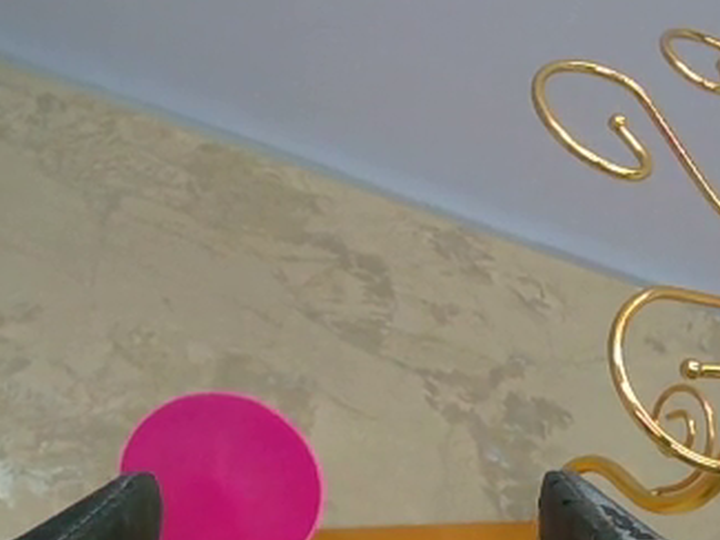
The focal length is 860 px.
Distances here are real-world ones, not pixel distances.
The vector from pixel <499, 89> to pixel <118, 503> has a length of 641 mm.
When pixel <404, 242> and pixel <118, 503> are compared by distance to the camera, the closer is pixel <118, 503>.
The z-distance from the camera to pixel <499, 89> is 721 mm.
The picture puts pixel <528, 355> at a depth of 694 mm.
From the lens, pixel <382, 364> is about 632 mm away.
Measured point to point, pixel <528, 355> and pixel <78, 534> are 610 mm apart.
